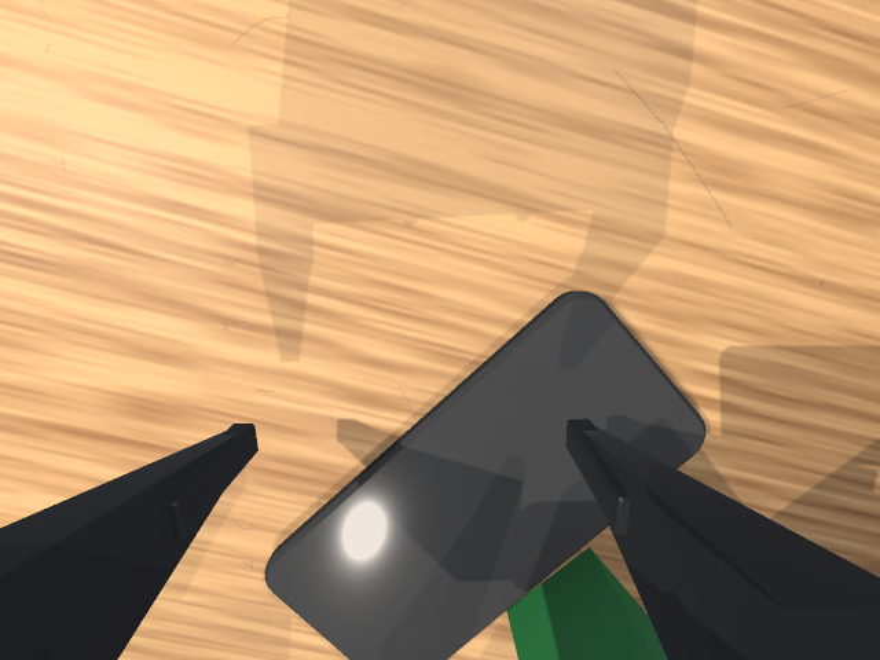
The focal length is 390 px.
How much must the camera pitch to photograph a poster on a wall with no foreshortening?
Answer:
Around 81 deg
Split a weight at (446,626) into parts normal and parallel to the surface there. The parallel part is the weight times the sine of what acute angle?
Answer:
Around 0 deg
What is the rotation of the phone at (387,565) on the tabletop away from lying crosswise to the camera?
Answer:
Around 42 deg
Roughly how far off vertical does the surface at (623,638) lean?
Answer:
Around 0 deg
